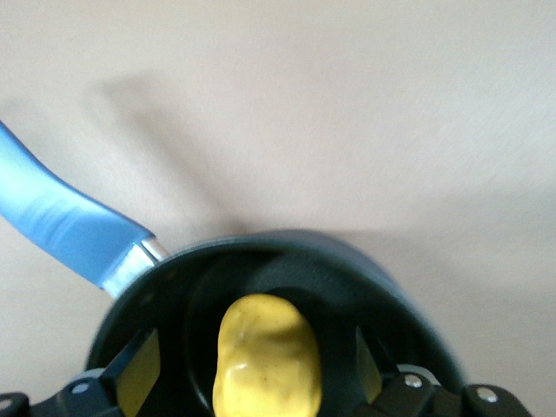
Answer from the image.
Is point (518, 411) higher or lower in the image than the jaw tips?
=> lower
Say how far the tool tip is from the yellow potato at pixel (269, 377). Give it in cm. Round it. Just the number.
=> 2
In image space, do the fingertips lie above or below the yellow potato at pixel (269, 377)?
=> above
